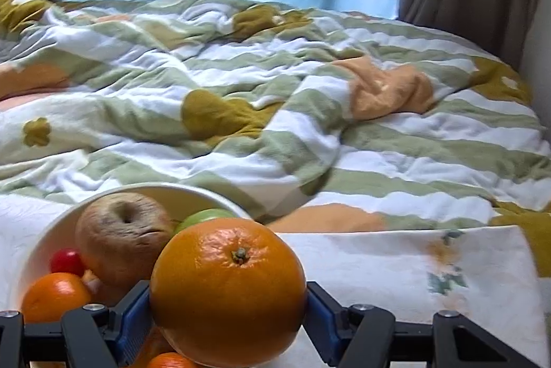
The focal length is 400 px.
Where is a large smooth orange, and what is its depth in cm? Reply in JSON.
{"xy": [226, 284], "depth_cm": 11.1}
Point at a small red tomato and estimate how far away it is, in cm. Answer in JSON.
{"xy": [66, 260], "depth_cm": 27.2}
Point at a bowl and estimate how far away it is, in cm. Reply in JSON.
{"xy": [183, 200], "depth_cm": 31.5}
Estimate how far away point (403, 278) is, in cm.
28.3
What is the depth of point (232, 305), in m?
0.109
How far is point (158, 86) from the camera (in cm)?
74.8
